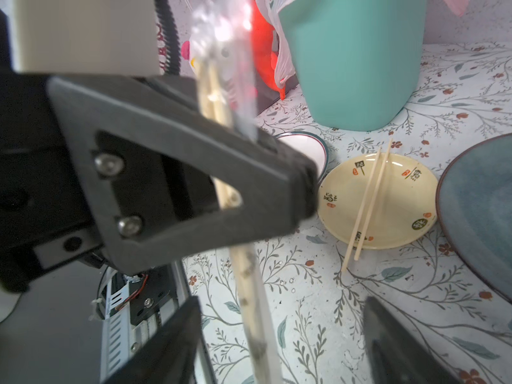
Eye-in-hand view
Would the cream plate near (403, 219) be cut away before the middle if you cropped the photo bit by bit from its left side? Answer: no
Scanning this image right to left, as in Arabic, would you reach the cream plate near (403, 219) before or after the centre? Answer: before
